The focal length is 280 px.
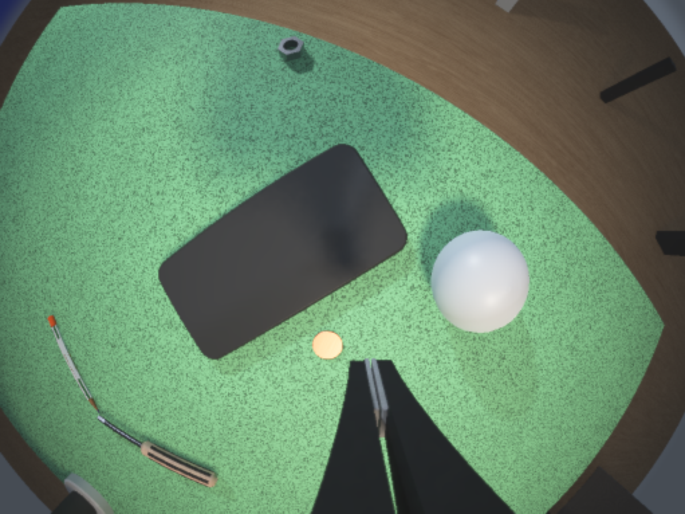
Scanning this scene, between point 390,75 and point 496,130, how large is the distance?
87.1 cm

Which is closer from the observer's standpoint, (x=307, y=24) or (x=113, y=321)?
(x=113, y=321)

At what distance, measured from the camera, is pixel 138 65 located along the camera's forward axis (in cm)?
15.4

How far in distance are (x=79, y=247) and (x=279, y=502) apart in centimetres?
28.4

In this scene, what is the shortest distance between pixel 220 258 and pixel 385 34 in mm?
1033

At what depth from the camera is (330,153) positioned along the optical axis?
156 millimetres

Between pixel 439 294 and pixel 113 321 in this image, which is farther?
pixel 113 321

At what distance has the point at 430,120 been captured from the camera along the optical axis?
0.164 metres

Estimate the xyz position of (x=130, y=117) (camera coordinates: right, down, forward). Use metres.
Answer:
(-0.169, -0.111, 0.157)

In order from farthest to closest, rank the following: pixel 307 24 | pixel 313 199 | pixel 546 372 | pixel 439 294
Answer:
pixel 307 24 > pixel 546 372 > pixel 313 199 > pixel 439 294

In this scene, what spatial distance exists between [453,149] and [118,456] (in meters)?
0.425

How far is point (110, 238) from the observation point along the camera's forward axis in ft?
0.533

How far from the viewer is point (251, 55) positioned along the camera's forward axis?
15.8cm

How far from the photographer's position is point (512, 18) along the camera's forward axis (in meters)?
0.769

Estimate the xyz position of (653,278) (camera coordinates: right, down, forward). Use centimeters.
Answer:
(176.7, 12.4, 86.0)

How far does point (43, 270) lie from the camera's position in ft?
0.529

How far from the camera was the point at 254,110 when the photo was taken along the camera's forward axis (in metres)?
0.161
